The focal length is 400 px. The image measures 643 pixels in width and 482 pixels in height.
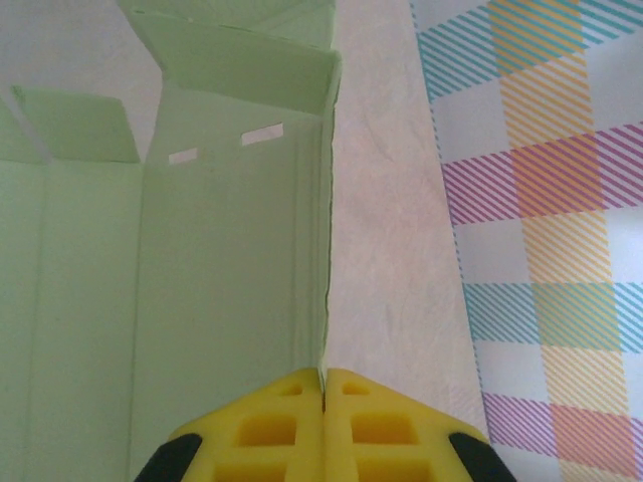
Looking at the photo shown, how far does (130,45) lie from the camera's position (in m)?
0.229

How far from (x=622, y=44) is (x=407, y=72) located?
8.45 inches

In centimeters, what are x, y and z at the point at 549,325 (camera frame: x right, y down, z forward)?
(30.4, 10.9, 51.3)

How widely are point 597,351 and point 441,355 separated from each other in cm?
19.5

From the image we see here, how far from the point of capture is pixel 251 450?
60 millimetres

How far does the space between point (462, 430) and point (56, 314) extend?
0.194 m

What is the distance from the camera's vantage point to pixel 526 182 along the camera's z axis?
485 millimetres

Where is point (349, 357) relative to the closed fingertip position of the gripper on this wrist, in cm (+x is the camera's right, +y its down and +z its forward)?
(2.8, 6.9, 26.2)

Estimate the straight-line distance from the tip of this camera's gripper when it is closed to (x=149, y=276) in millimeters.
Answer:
153

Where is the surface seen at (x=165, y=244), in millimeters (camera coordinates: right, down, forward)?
(-84, 1, 219)

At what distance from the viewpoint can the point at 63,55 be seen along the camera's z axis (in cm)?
20.3

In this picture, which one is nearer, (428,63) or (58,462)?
(58,462)

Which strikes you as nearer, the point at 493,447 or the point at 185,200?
the point at 185,200

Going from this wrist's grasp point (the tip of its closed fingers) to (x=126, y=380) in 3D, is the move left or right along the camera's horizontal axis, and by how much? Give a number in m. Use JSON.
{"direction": "left", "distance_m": 0.100}

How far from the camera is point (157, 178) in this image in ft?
0.731

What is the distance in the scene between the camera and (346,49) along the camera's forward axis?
1.260 feet

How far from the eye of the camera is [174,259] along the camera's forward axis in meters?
0.219

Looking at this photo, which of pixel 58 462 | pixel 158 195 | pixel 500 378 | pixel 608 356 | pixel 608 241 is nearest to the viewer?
pixel 58 462

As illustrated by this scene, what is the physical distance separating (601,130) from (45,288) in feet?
1.710

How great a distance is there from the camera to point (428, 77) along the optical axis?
0.526 metres

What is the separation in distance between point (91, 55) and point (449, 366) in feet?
1.585

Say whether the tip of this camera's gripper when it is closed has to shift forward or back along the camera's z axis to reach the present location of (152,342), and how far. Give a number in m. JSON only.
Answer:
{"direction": "forward", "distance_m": 0.117}

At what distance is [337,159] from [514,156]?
261mm

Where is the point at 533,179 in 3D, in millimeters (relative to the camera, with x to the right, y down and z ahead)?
(266, -77, 480)

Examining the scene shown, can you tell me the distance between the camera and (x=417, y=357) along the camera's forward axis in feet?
1.449

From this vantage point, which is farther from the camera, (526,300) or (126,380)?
(526,300)

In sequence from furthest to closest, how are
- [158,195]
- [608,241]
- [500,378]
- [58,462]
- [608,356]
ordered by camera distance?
[500,378] → [608,356] → [608,241] → [158,195] → [58,462]
